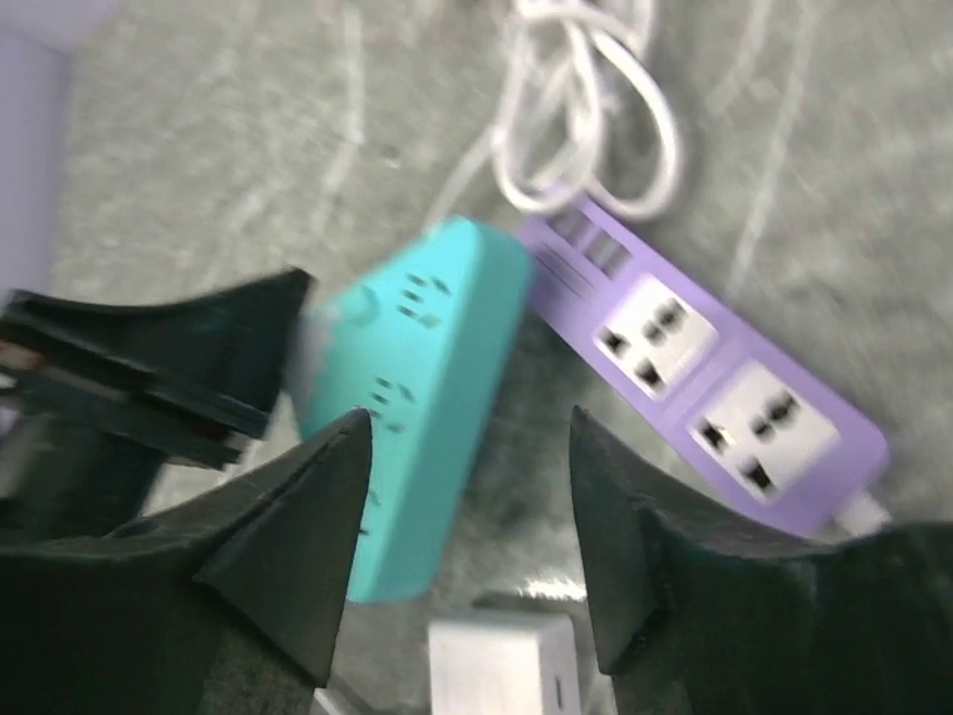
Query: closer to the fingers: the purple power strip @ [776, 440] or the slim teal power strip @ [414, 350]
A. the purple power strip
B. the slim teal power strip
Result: B. the slim teal power strip
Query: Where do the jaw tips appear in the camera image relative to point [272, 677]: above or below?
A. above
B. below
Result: A. above
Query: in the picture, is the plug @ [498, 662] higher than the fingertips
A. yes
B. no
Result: B. no
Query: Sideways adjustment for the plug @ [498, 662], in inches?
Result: Right 0.4 inches
